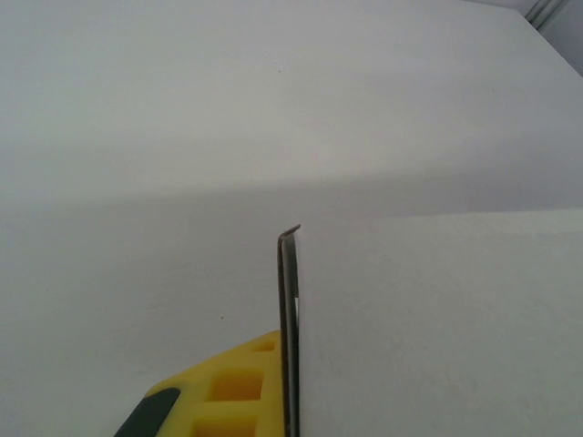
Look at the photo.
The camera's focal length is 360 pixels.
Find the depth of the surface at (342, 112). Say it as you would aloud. Thirty-eight centimetres
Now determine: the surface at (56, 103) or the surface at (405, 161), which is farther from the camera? The surface at (405, 161)
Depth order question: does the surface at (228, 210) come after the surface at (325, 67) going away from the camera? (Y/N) N
